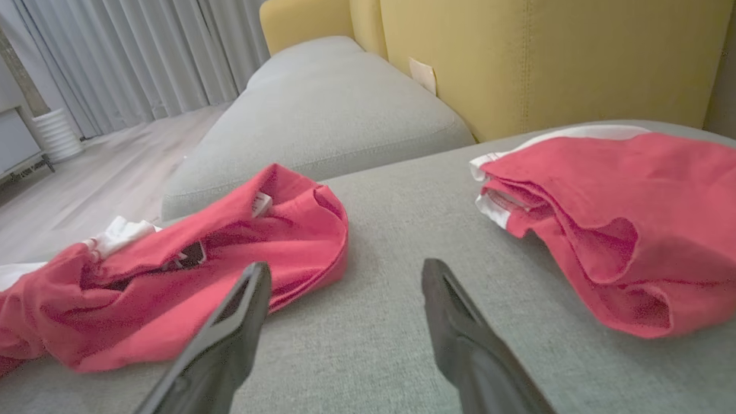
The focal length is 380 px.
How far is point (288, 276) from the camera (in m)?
0.234
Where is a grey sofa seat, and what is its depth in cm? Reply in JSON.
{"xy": [331, 116], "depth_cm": 68.5}
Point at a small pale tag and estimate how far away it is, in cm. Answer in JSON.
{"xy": [422, 72], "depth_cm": 91.5}
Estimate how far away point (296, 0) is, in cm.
244.7
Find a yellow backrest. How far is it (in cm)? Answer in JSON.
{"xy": [565, 30], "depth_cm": 45.3}
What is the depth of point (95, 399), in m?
0.206
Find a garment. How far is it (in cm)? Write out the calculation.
Location: (108, 308)
Edge pixels: (78, 243), (120, 366)
Size in pixels = √((120 - 78)² + (366 - 243)²) = 130 px
Actual size ≈ 7.8 cm
Depth = focal length · actual size / size in pixels = 380 · 7.8 / 130 = 22.8 cm
